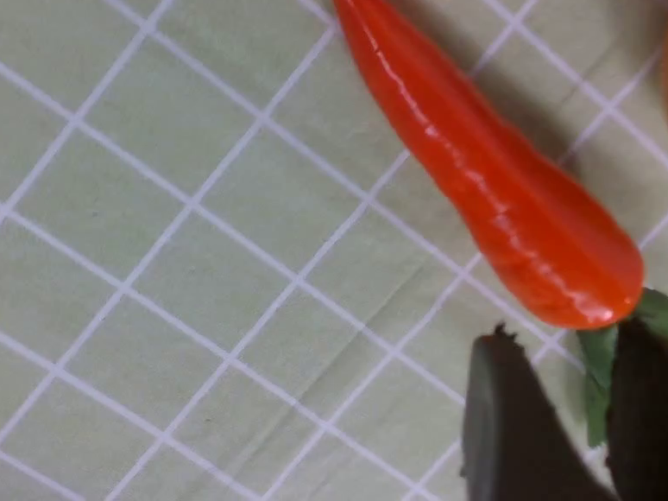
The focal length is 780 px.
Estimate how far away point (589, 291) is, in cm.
25.2
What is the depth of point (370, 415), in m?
0.299
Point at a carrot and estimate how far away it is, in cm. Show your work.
Position in the image: (487, 164)
Edge pixels: (345, 38), (624, 317)
Apparent span = sqrt((624 - 345)**2 + (317 - 38)**2) = 395 px
Actual span ~ 12.8 cm
Distance from the camera = focal length * actual span / apparent span = 780 * 12.8 / 395 = 25.3 cm
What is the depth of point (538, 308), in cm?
26.1
